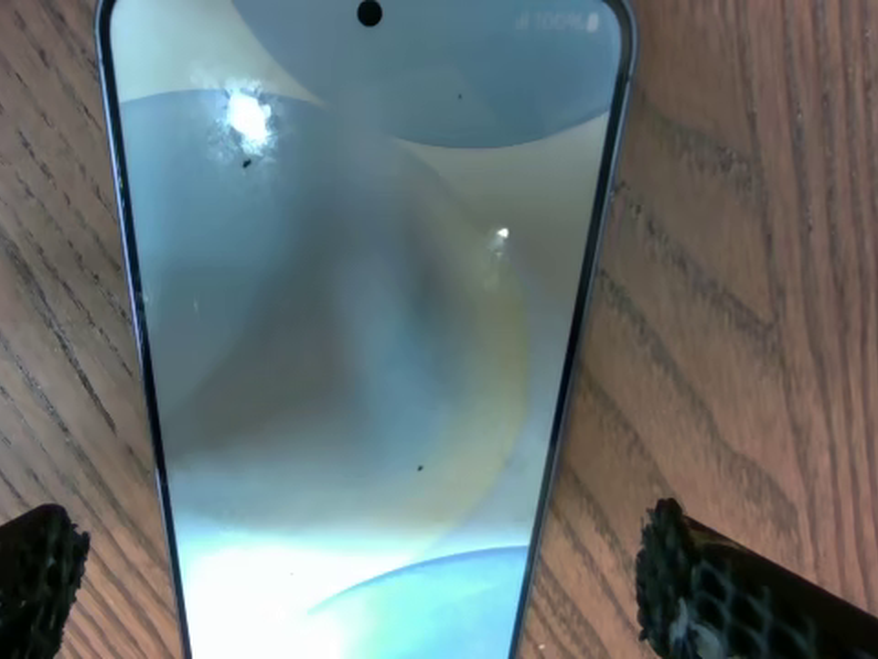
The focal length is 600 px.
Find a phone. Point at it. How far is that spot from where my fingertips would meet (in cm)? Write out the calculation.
Where the fingertips would meet: at (361, 540), depth ≈ 9.5 cm
Phone: at (363, 145), depth ≈ 9.1 cm
Ahead = object depth − fingertip depth = 9.1 − 9.5 = -0.4 cm
Right of the fingertips ≈ 0.0 cm
Down from the fingertips ≈ -6.2 cm
Distance = √(ahead² + right² + down²) = √((-0.4)² + 0.0² + (-6.2)²) = 6.2 cm
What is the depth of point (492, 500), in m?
0.120
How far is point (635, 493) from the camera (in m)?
0.130
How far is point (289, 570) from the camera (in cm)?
12.4
